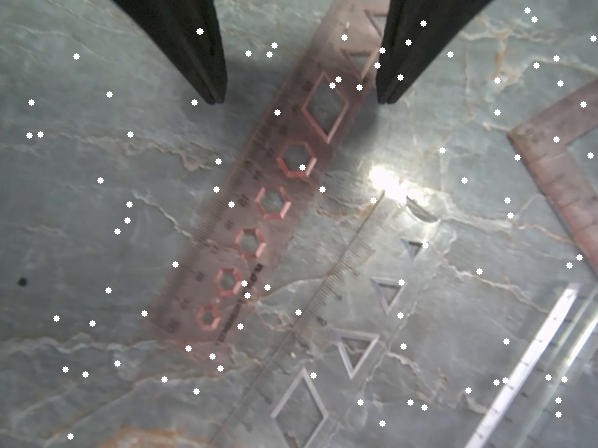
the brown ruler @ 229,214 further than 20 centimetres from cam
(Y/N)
N.

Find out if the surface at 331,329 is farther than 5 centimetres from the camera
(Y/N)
Y.

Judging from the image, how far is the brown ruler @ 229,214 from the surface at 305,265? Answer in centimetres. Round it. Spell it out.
Three centimetres.

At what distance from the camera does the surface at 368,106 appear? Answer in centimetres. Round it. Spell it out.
Ten centimetres.

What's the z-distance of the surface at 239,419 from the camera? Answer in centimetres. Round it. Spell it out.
Eight centimetres.

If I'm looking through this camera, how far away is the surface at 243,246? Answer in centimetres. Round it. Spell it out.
Nine centimetres.

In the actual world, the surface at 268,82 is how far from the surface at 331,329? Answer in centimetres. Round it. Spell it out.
Nine centimetres.

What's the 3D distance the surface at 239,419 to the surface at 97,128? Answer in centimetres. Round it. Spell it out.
Eleven centimetres.

